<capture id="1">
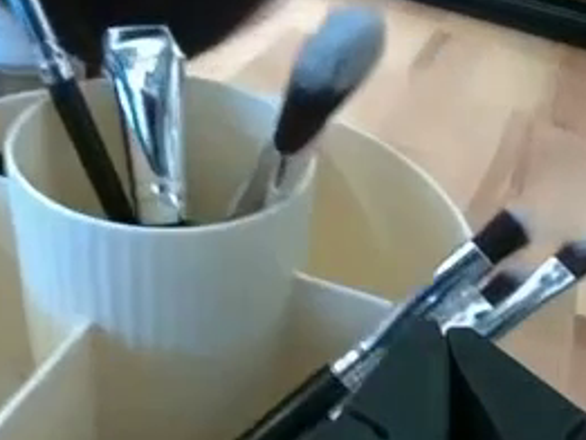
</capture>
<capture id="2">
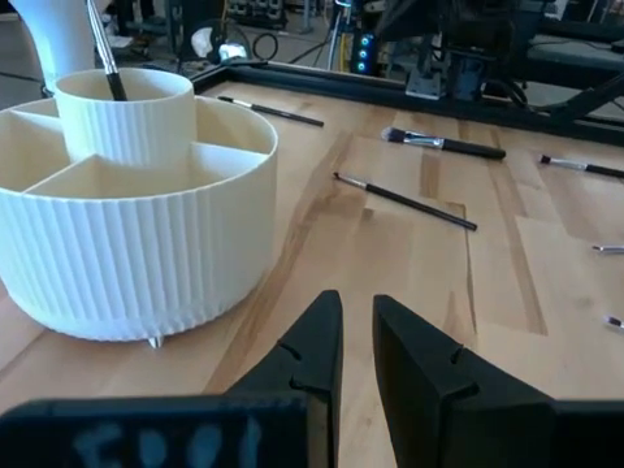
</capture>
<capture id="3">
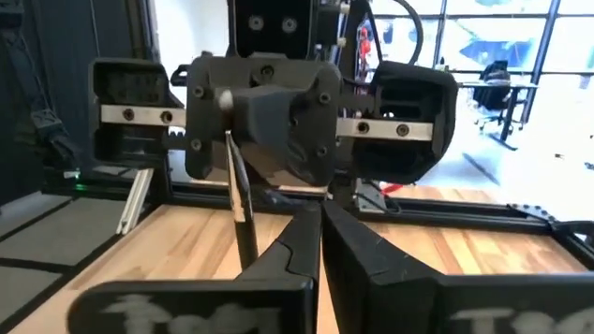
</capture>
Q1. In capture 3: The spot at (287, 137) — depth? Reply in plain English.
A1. The camera sees the spot at (287, 137) at a depth of 11.1 centimeters.

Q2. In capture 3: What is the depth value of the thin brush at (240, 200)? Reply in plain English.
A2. The camera sees the thin brush at (240, 200) at a depth of 9.1 centimeters.

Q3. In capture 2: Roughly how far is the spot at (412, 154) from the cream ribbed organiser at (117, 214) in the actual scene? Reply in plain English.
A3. The straight-line distance between the spot at (412, 154) and the cream ribbed organiser at (117, 214) is 37.2 centimeters.

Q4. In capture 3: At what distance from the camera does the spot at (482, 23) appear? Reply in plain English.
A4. The spot at (482, 23) lies at roughly 383.2 centimeters from the camera.

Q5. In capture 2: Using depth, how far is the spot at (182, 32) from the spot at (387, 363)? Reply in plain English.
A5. From the spot at (182, 32) to the spot at (387, 363) it is 374.0 centimeters.

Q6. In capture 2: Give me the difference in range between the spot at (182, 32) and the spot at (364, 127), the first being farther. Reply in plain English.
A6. Depth-wise, the spot at (182, 32) exceeds the spot at (364, 127) by 277.6 centimeters.

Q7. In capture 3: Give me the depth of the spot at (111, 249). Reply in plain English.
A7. Looking through the camera, the spot at (111, 249) is about 47.0 centimeters away.

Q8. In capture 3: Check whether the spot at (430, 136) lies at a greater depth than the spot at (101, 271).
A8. nope

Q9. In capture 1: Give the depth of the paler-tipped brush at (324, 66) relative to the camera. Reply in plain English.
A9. The estimated depth of the paler-tipped brush at (324, 66) from the camera is 11.3 centimeters.

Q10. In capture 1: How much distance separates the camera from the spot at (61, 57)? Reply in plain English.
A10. The spot at (61, 57) has a depth from the camera of 16.1 centimeters.

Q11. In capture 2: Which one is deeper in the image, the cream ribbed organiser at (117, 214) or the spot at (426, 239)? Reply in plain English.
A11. In terms of distance to the camera, between the spot at (426, 239) and the cream ribbed organiser at (117, 214) the larger belongs to the spot at (426, 239).

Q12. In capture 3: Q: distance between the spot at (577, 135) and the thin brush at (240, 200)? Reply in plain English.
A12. The thin brush at (240, 200) lies at a distance from the spot at (577, 135) of about 507.2 centimeters.

